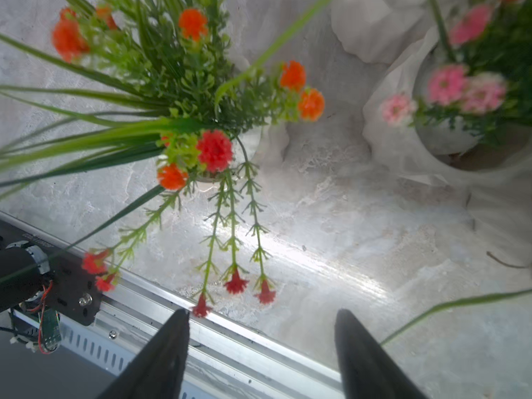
<question>Ignoring left-right and up-down, how far ahead of the fingers along the tool axis is the black bracket at pixel (x=66, y=279)?
(A) 22.2 cm
(B) 49.0 cm
(C) 33.0 cm
(D) 15.0 cm</question>
<answer>D</answer>
<question>How far across, left or right, is the black bracket at pixel (x=66, y=279) from the jaws?
(A) left by 24.6 cm
(B) right by 24.6 cm</question>
<answer>A</answer>
